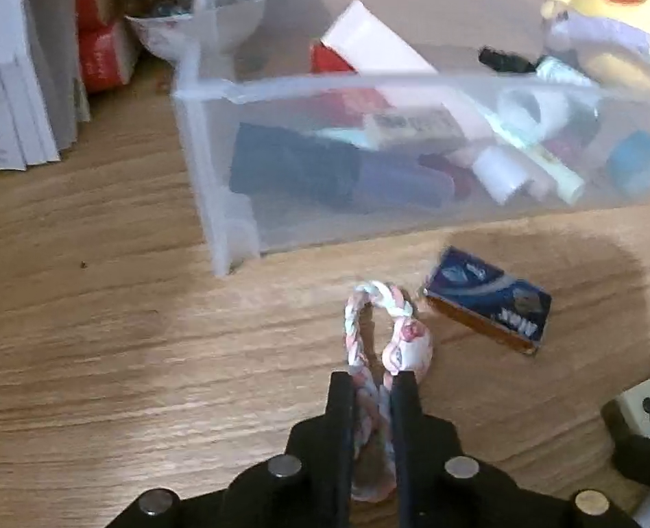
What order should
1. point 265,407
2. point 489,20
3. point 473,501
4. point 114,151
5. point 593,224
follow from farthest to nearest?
point 489,20
point 114,151
point 593,224
point 265,407
point 473,501

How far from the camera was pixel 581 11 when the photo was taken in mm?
282

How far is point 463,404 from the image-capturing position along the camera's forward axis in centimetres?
12.9

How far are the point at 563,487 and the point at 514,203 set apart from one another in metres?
0.124

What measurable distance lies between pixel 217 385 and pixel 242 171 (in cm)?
6.9

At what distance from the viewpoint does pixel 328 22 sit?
235 millimetres

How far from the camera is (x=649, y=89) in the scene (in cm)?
18.5

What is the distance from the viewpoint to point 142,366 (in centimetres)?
13.6

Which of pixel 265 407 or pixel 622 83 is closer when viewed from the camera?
pixel 265 407

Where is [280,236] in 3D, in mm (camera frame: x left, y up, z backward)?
(17, 10, -161)

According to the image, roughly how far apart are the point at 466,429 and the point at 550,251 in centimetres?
9.8

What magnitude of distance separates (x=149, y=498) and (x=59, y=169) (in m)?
0.209

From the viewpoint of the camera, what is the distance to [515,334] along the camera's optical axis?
0.451 feet

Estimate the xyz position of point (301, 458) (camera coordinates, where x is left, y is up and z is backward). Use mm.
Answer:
(6, -42, -85)

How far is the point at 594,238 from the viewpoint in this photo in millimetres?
180

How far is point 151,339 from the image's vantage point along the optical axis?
0.469 ft

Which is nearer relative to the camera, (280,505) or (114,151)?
(280,505)

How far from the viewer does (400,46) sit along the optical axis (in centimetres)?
20.2

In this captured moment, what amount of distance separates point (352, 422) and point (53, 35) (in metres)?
0.241

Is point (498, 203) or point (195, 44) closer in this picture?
point (195, 44)

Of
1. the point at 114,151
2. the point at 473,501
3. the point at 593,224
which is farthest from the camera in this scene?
the point at 114,151

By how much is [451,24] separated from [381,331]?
22.5 centimetres

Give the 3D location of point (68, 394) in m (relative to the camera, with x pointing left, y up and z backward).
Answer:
(0.094, -0.045, -0.127)
